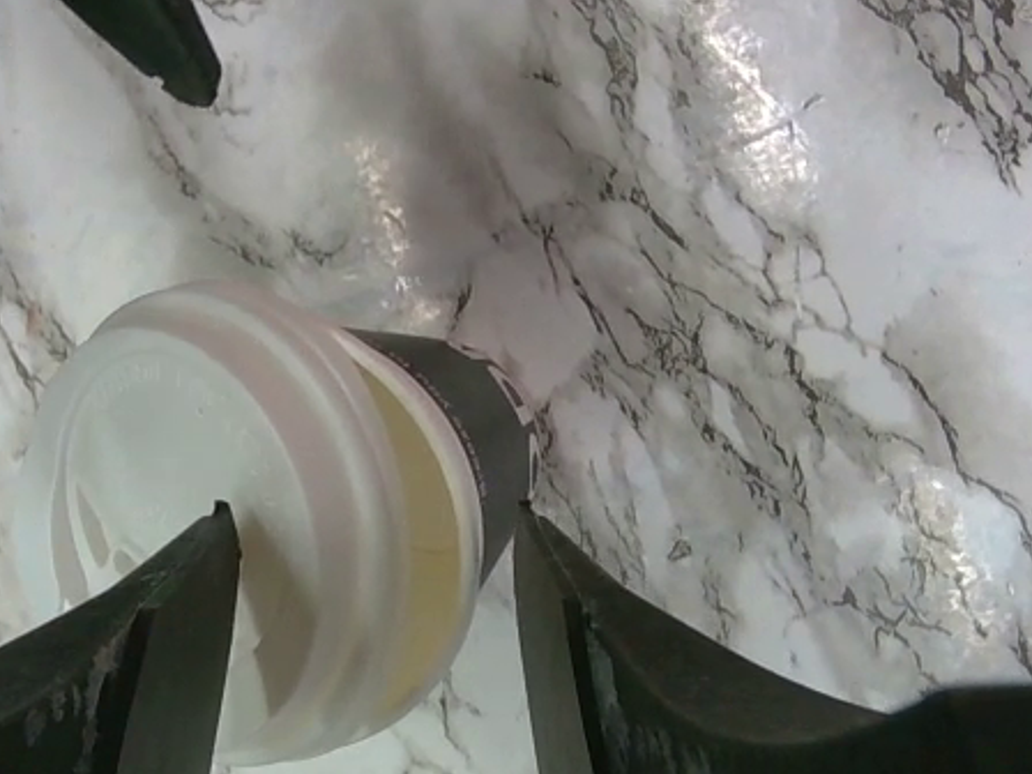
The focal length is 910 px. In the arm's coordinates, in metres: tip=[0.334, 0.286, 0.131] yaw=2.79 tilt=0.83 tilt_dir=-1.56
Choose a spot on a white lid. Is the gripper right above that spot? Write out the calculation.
White lid: at (208, 392)
Going straight down, the gripper lands at: (374, 538)
Gap right in the picture ≈ -0.025 m
Gap up in the picture ≈ 0.024 m
Picture right, in the arm's axes = (cos(yaw), sin(yaw)) = (cos(2.79), sin(2.79)) = (-0.939, 0.344)
Picture up, in the arm's axes = (-sin(yaw), cos(yaw)) = (-0.344, -0.939)
Move = gap right * picture right + gap up * picture up = -0.025 * (-0.939, 0.344) + 0.024 * (-0.344, -0.939) = (0.015, -0.031) m
Goal = tip + move = (0.334, 0.286) + (0.015, -0.031) = (0.349, 0.255) m
Length of the move = sqrt(0.015^2 + (-0.031)^2) = 0.034 m
Lined up (within 0.02 m)? 0.034 >= 0.02, so no
